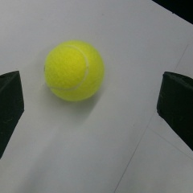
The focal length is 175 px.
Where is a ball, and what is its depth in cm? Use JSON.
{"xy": [75, 70], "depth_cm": 16.5}
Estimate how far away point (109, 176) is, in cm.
18.6
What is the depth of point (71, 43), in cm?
17.7
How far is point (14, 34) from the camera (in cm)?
24.4
